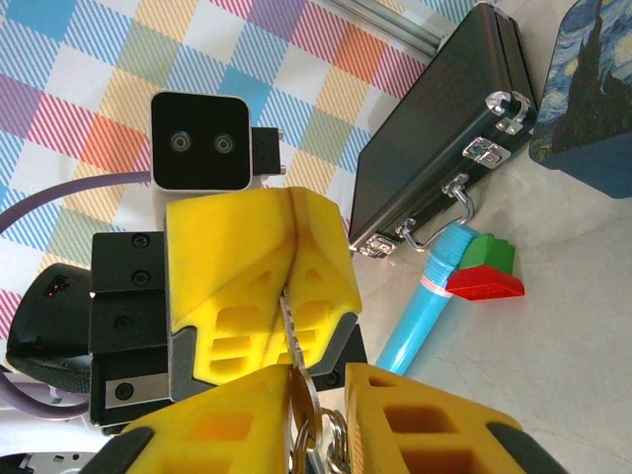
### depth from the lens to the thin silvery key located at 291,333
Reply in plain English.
The picture puts the thin silvery key located at 291,333 at a depth of 9.1 cm.

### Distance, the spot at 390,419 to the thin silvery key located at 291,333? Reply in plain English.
Measured in 3D, the distance from the spot at 390,419 to the thin silvery key located at 291,333 is 3.0 cm.

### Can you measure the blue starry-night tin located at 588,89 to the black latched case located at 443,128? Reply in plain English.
The direct distance between the blue starry-night tin located at 588,89 and the black latched case located at 443,128 works out to 18.3 cm.

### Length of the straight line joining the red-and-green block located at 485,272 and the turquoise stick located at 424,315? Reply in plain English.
The estimated distance from the turquoise stick located at 424,315 to the red-and-green block located at 485,272 is 9.5 cm.

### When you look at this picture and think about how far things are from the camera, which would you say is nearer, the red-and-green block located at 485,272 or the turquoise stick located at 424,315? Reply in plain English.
Depth-wise, of the red-and-green block located at 485,272 and the turquoise stick located at 424,315, the nearer is the red-and-green block.

